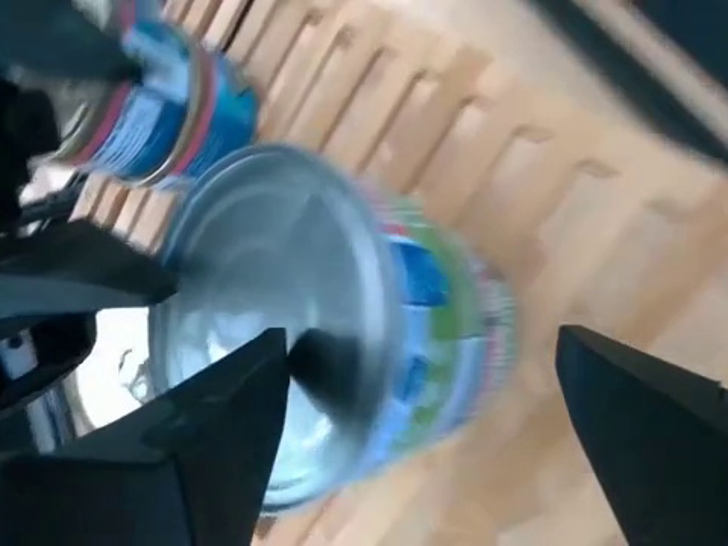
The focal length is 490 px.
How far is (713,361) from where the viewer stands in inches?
5.74

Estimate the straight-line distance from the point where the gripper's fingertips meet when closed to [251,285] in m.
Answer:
0.05

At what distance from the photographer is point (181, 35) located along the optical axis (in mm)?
234

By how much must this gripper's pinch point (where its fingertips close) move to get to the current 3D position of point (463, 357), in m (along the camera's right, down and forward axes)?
(0.014, 0.004, 0.021)

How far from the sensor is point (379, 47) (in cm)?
23.2

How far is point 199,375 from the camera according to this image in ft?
0.27

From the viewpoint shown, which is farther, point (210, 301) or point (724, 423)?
point (210, 301)

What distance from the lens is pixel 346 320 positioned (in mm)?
108

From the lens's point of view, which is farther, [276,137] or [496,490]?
[276,137]

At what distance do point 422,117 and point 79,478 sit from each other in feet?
0.64

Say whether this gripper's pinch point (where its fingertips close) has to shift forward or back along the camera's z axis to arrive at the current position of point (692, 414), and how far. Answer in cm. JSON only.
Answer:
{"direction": "back", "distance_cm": 4.3}

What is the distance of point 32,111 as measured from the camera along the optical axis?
0.504ft

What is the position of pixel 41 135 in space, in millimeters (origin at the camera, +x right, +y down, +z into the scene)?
(-103, -44, 158)

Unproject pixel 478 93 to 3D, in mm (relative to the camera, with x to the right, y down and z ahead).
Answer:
(47, -73, 199)

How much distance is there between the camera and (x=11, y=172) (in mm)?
157

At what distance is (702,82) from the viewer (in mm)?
286

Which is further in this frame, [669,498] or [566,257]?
[566,257]

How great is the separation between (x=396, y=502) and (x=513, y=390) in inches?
2.70

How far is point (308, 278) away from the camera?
114 millimetres

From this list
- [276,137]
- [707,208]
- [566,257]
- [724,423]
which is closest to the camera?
[724,423]

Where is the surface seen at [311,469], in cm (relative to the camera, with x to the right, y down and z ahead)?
(-1.2, 4.4, 11.0)

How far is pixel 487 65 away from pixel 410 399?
14.9cm

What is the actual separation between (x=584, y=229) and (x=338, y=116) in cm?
12.9

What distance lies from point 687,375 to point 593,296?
0.303ft

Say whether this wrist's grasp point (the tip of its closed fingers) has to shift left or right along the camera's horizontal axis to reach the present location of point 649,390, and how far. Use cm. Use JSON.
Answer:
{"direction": "right", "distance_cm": 3.1}

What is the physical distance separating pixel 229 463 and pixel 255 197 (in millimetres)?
71

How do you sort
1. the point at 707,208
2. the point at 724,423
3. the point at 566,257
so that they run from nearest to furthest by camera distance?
the point at 724,423 < the point at 707,208 < the point at 566,257
